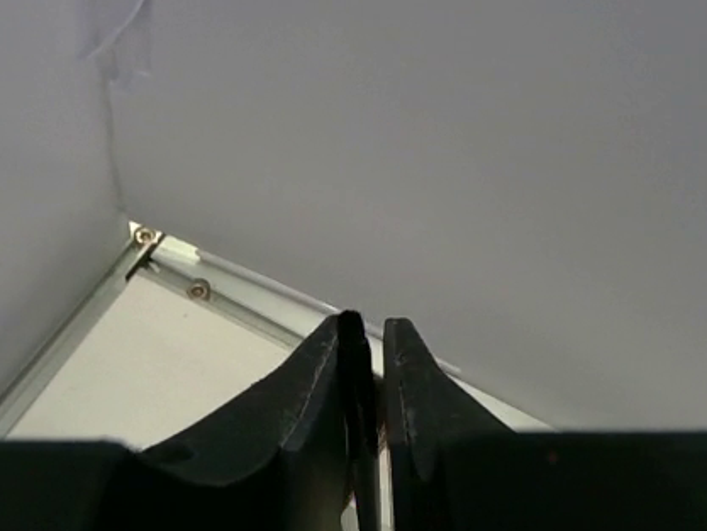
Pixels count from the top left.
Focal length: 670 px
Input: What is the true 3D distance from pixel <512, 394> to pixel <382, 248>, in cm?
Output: approx. 12.2cm
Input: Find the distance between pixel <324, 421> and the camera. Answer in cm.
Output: approx. 10.3cm
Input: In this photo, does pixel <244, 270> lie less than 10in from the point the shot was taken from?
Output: no
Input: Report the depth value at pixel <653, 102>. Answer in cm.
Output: approx. 19.3cm
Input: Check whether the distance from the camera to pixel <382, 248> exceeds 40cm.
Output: no
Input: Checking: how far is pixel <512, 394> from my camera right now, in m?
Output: approx. 0.369m
